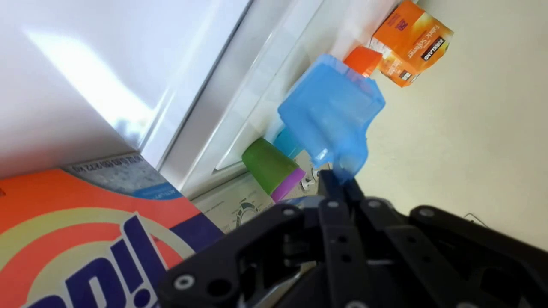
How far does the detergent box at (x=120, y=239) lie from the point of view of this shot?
It's 0.199 meters away.
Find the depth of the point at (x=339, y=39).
The camera is 0.516 meters from the point at (x=339, y=39).
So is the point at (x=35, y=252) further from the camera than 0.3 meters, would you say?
no
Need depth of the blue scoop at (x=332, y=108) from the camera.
0.153 meters from the camera.
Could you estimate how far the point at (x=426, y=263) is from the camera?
Depth: 0.086 meters.
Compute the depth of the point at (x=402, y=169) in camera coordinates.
Somewhere near 1.001 meters.
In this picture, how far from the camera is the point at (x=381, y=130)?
That's 1.000 meters.
